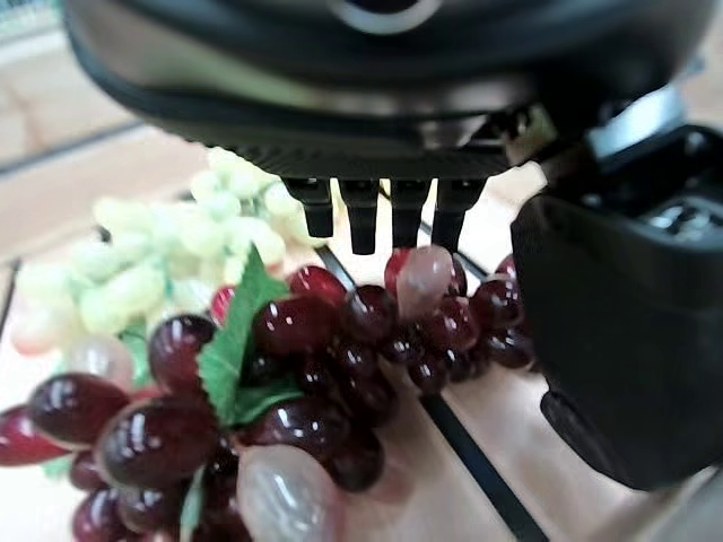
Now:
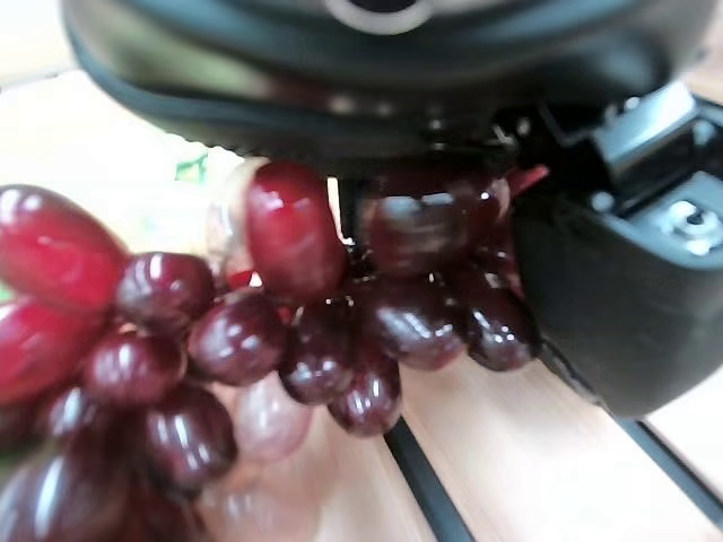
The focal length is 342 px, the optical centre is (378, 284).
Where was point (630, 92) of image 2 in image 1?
on the gripper
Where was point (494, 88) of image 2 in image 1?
on the gripper
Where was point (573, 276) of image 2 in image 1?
on the gripper
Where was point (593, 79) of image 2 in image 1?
on the gripper
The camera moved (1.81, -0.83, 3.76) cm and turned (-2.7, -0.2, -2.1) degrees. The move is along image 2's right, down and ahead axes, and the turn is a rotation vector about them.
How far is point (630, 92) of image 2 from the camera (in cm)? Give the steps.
In image 1: it moves with the camera, so can't triangulate
Depth ≈ 4.8 cm
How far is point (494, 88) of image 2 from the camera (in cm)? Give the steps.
In image 1: it moves with the camera, so can't triangulate
Depth ≈ 4.7 cm
